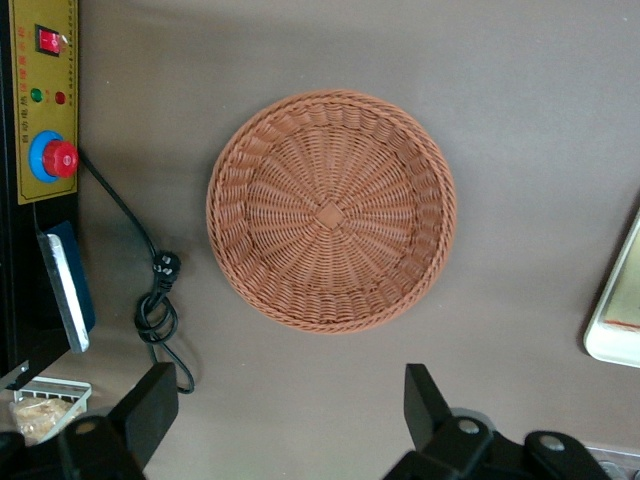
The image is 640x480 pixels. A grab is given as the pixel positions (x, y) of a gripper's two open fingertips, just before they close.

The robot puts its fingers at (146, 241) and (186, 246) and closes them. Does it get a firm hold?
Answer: No

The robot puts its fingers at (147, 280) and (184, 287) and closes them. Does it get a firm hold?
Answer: Yes

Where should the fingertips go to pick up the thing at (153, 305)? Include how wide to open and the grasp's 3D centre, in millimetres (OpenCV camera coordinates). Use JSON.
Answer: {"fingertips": [[146, 280], [180, 294]], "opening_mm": 50, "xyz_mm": [-222, 59, 540]}

